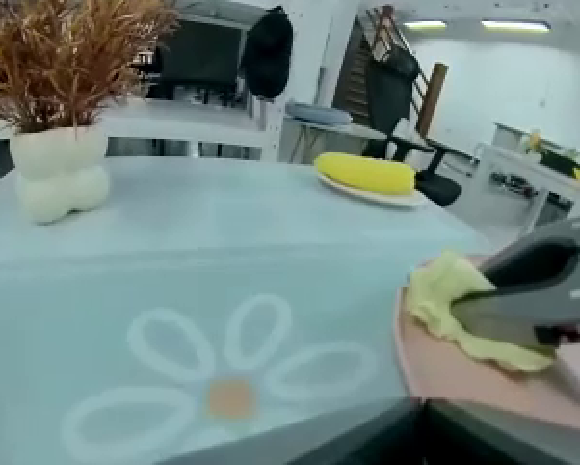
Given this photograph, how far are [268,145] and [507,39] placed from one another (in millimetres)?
4798

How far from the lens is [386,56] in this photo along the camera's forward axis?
1429 mm

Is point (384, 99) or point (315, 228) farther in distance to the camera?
point (384, 99)

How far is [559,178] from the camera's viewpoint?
0.774 meters

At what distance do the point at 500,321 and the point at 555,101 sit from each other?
457.3 centimetres

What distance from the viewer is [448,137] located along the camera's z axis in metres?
4.506

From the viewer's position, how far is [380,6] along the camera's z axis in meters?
4.928

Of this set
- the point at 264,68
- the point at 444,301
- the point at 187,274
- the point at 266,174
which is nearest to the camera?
the point at 444,301

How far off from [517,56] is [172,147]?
4665mm

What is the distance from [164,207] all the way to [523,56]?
5.074 m

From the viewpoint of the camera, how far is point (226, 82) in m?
1.553

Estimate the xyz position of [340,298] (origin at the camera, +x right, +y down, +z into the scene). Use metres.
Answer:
(0.036, 0.050, 0.217)

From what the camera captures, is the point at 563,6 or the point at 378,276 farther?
the point at 563,6

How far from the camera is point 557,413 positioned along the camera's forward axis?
0.338ft

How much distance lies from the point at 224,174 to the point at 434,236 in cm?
30.0

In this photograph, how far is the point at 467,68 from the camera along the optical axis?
3988mm

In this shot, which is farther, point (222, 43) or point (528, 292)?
point (222, 43)

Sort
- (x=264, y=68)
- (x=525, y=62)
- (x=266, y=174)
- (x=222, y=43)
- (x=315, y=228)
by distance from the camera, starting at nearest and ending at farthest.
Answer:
(x=315, y=228), (x=266, y=174), (x=264, y=68), (x=222, y=43), (x=525, y=62)

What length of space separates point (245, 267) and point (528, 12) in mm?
5302

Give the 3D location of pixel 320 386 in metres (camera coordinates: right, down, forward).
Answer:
(0.012, 0.083, 0.148)

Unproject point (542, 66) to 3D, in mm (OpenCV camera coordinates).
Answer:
(3257, -2552, 2767)

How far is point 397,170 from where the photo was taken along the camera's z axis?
0.434 metres

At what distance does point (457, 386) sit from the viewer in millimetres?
131
